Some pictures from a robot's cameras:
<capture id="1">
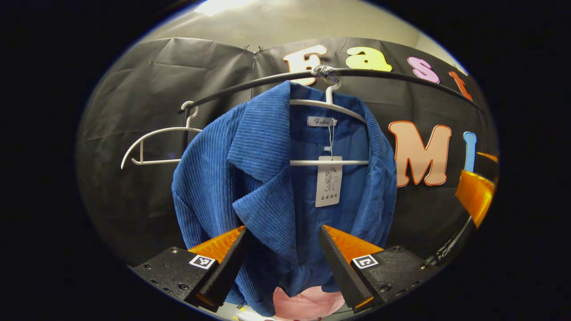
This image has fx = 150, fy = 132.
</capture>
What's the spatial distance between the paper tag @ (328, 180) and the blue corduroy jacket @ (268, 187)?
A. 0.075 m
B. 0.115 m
B.
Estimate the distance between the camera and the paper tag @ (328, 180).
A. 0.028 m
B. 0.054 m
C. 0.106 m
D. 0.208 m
D.
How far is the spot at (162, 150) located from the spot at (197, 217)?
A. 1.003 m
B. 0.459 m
B.
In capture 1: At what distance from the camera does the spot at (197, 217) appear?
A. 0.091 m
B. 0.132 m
B.
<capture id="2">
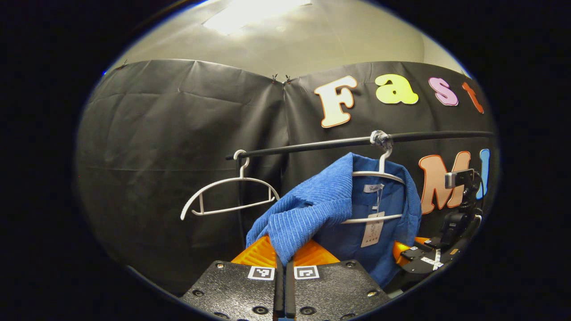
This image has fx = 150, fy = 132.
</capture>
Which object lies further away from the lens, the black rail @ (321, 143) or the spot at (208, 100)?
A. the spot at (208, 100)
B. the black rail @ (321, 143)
A.
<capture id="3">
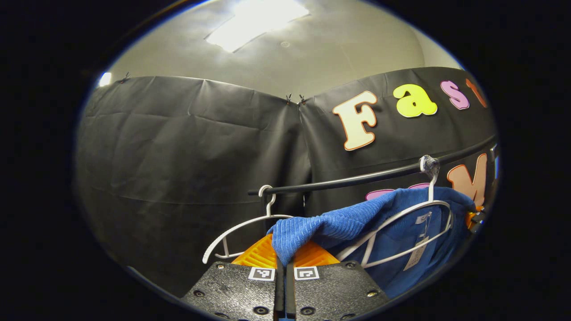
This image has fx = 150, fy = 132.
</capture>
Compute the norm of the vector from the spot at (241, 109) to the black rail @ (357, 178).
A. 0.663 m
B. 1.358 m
A.
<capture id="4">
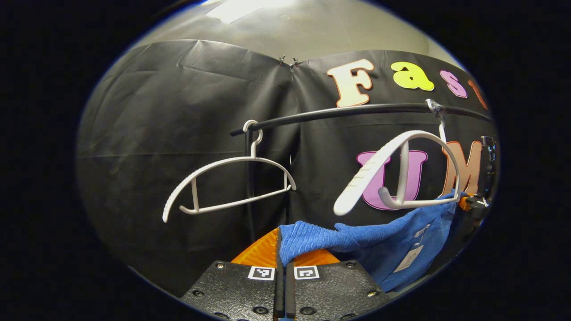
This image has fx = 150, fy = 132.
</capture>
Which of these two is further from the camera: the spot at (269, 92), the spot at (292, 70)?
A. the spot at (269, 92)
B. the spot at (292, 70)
B.
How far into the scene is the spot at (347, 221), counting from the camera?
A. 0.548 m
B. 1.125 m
A.
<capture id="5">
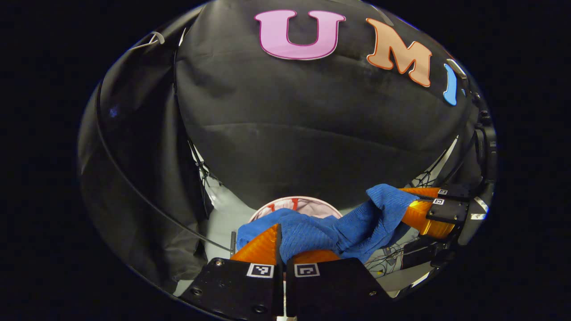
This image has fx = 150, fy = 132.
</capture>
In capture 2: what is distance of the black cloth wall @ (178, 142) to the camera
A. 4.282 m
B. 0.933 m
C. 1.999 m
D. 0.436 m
D.
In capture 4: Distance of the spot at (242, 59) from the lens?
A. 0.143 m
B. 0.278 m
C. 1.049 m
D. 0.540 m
D.
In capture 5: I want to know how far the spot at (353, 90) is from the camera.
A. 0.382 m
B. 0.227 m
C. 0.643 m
A.
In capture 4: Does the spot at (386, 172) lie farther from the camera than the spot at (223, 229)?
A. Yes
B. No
A.
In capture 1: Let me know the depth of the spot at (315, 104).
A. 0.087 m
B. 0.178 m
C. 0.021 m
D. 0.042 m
B.
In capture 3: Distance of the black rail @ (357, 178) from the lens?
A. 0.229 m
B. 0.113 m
A.
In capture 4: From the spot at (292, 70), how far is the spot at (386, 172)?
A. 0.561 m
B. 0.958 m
B.
